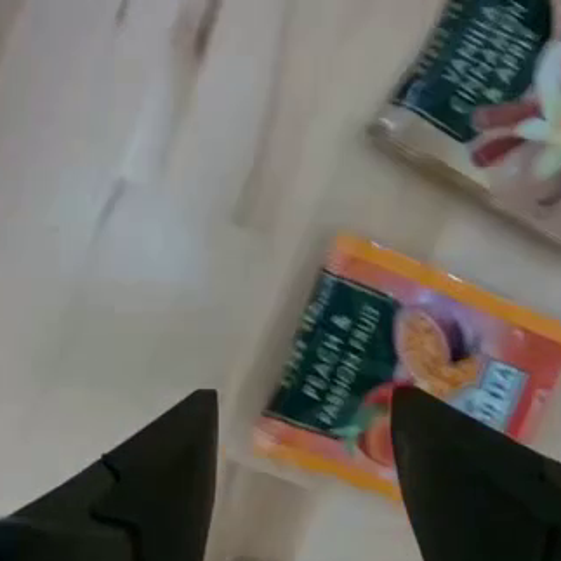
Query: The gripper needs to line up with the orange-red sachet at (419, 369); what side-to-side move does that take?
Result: 0.034 meters right
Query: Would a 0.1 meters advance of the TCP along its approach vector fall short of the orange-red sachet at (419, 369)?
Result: no
